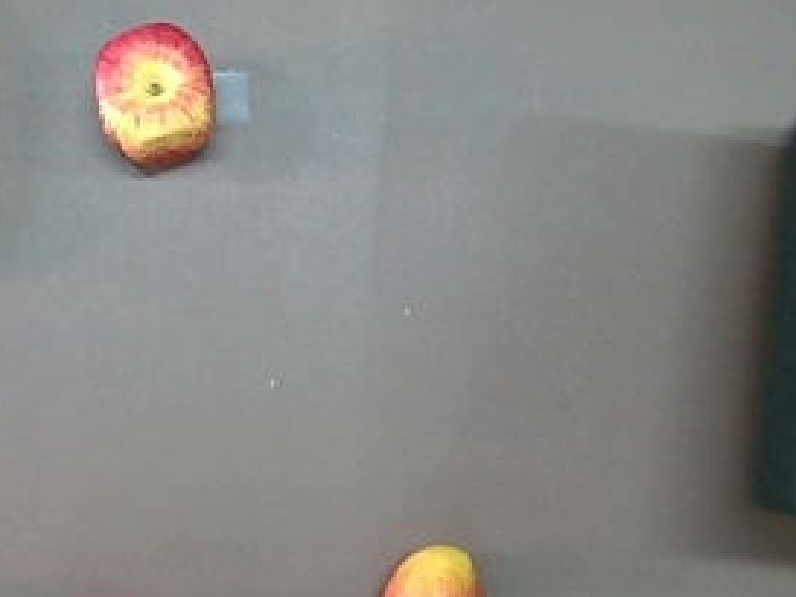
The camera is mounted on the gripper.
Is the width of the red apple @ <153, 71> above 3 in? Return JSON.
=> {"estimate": false}
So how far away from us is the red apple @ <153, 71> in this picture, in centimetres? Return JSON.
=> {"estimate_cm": 59.4}
